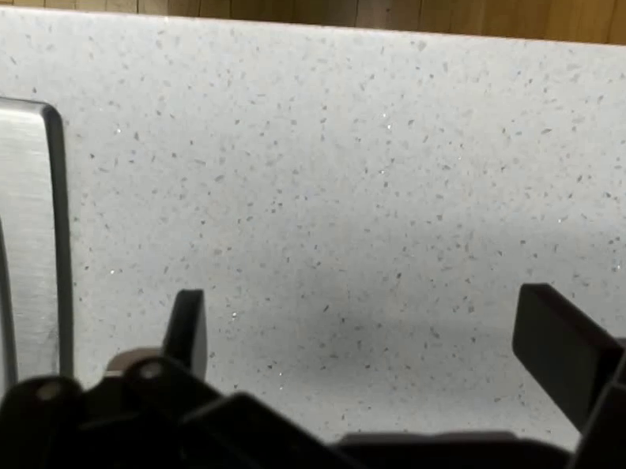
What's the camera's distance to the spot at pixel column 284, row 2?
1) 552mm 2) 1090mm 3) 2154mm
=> 2) 1090mm
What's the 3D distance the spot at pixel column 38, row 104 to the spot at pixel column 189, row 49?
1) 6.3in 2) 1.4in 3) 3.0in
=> 3) 3.0in
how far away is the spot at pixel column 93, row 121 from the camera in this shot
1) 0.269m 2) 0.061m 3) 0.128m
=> 1) 0.269m
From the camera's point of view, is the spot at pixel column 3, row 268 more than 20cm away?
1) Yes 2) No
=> 1) Yes
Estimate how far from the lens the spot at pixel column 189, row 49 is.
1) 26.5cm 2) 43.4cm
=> 1) 26.5cm
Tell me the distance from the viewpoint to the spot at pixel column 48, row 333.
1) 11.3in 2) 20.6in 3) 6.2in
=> 1) 11.3in
